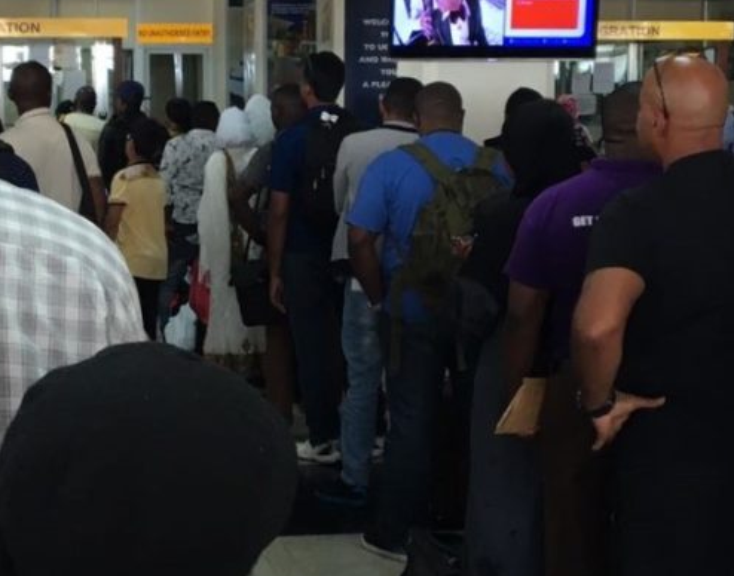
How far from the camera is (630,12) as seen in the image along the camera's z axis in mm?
20546

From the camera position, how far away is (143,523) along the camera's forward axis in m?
1.05

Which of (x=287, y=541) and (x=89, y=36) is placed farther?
(x=89, y=36)

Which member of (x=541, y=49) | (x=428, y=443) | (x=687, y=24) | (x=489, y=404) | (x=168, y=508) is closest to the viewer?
(x=168, y=508)

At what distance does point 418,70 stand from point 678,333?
28.8ft

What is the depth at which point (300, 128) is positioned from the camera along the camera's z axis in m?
6.73

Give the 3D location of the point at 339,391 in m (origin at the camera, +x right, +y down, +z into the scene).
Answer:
(-0.12, 0.46, 7.03)

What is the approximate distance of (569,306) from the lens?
3.90 m

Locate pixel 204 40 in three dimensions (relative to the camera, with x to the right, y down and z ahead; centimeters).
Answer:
(-214, -325, 2082)

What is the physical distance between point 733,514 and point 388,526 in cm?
262

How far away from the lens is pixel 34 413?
1093 millimetres

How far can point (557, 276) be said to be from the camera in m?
3.85

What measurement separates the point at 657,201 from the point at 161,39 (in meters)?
17.8

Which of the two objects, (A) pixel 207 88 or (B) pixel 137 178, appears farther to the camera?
(A) pixel 207 88

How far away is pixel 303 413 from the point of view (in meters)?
7.52

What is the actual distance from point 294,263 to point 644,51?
1546 centimetres

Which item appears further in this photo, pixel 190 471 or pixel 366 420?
pixel 366 420

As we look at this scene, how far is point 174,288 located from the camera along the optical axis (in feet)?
27.7

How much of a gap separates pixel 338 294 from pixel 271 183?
1.95 ft

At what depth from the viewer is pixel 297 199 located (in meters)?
6.69

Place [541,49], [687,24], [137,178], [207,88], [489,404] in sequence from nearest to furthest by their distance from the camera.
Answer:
1. [489,404]
2. [137,178]
3. [541,49]
4. [687,24]
5. [207,88]

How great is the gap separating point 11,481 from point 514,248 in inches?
116

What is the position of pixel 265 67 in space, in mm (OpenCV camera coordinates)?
(-1056, -2285, 16454)
